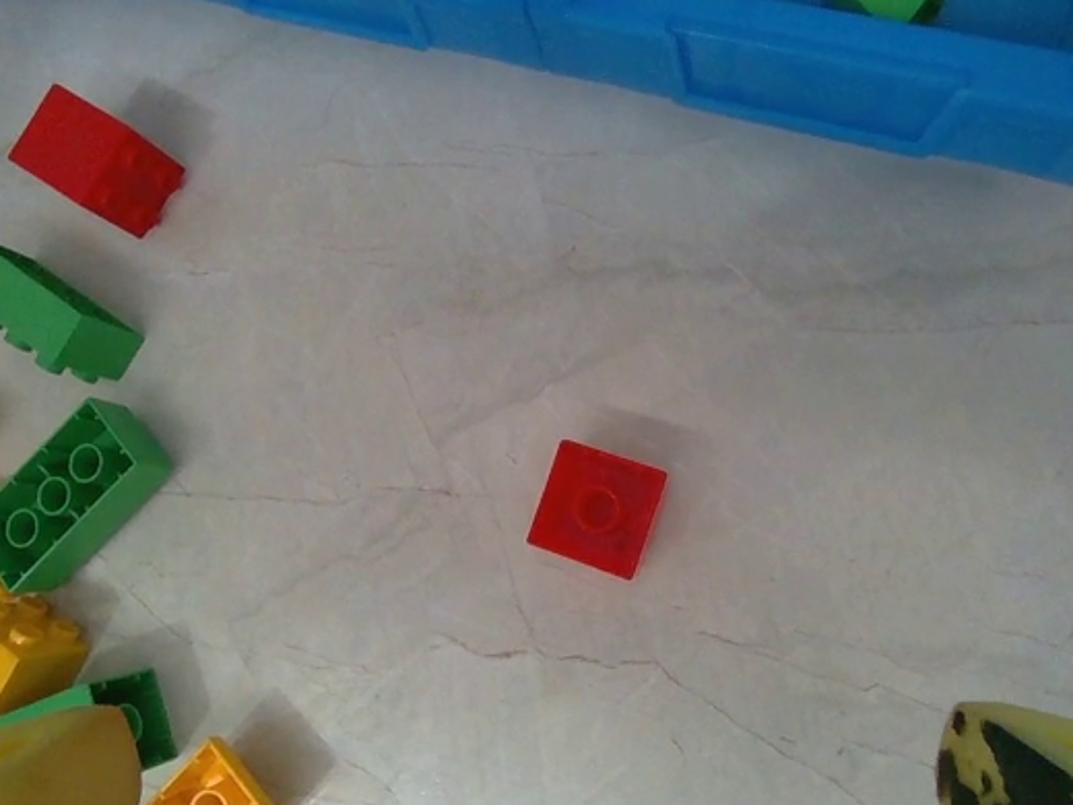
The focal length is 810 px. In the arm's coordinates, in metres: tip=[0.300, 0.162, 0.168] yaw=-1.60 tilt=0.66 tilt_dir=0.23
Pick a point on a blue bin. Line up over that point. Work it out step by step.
Blue bin: at (1053, 56)
Where the gripper would land: (634, 647)
Gap right in the picture ~ 0.104 m
Gap up in the picture ~ 0.136 m
Picture right, in the arm's axes = (cos(yaw), sin(yaw)) = (cos(-1.60), sin(-1.60)) = (-0.029, -1.000)
Picture up, in the arm's axes = (-sin(yaw), cos(yaw)) = (1.000, -0.029)
Move = gap right * picture right + gap up * picture up = 0.104 * (-0.029, -1.000) + 0.136 * (1.000, -0.029) = (0.133, -0.108) m
Target = tip + move = (0.300, 0.162) + (0.133, -0.108) = (0.433, 0.054) m
Distance to move = sqrt(0.133**2 + (-0.108)**2) = 0.171 m
Lined up already (within 0.02 m)? 0.171 >= 0.02, so no
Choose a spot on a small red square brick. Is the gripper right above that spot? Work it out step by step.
Small red square brick: at (599, 506)
Where the gripper would land: (634, 647)
Gap right in the picture ~ -0.007 m
Gap up in the picture ~ 0.041 m
Picture right, in the arm's axes = (cos(yaw), sin(yaw)) = (cos(-1.60), sin(-1.60)) = (-0.029, -1.000)
Picture up, in the arm's axes = (-sin(yaw), cos(yaw)) = (1.000, -0.029)
Move = gap right * picture right + gap up * picture up = -0.007 * (-0.029, -1.000) + 0.041 * (1.000, -0.029) = (0.041, 0.006) m
Target = tip + move = (0.300, 0.162) + (0.041, 0.006) = (0.341, 0.168) m
Distance to move = sqrt(0.041**2 + 0.006**2) = 0.041 m
Lined up (within 0.02 m)? 0.041 >= 0.02, so no
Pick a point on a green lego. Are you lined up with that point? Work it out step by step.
Green lego: at (52, 320)
Where the gripper would land: (634, 647)
Gap right in the picture ~ -0.187 m
Gap up in the picture ~ 0.107 m
Picture right, in the arm's axes = (cos(yaw), sin(yaw)) = (cos(-1.60), sin(-1.60)) = (-0.029, -1.000)
Picture up, in the arm's axes = (-sin(yaw), cos(yaw)) = (1.000, -0.029)
Move = gap right * picture right + gap up * picture up = -0.187 * (-0.029, -1.000) + 0.107 * (1.000, -0.029) = (0.112, 0.184) m
Target = tip + move = (0.300, 0.162) + (0.112, 0.184) = (0.412, 0.346) m
Distance to move = sqrt(0.112**2 + 0.184**2) = 0.215 m
Lined up (within 0.02 m)? 0.215 >= 0.02, so no
